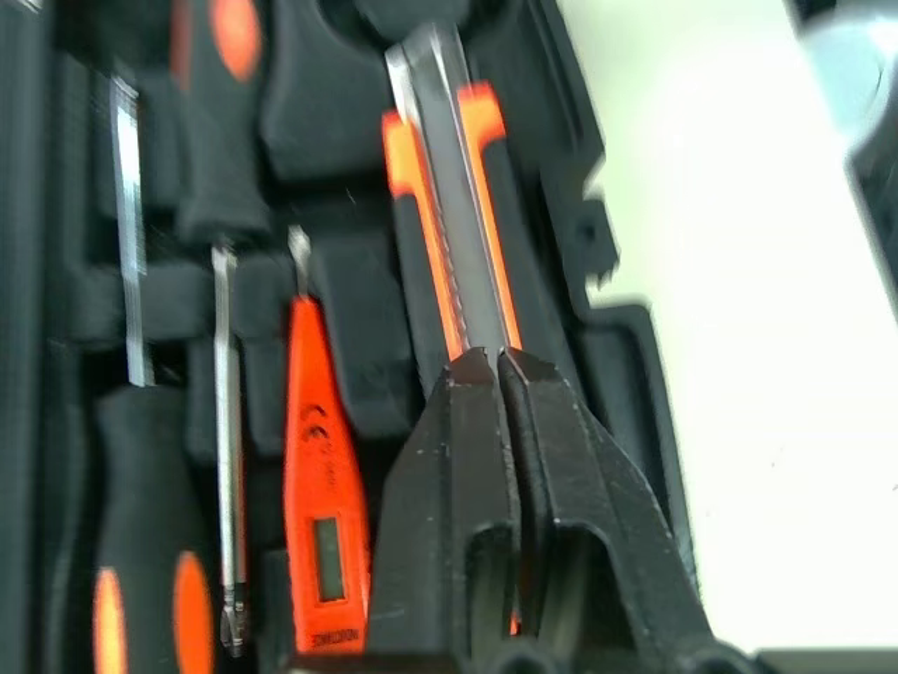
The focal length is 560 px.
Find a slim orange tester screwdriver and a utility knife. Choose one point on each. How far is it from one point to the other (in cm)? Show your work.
Slim orange tester screwdriver: pixel (319, 492), depth ≈ 12.5 cm
Utility knife: pixel (445, 211), depth ≈ 13.5 cm
Difference in the image plane ≈ 7.2 cm
Depth difference = 13.5 − 12.5 = 1.0 cm
Straight-line distance = √(difference in the image plane² + depth difference²) = √(7.2² + 1.0²) = 7.3 cm
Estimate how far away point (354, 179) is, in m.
0.151
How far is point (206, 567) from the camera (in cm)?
12.6
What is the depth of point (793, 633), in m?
0.136
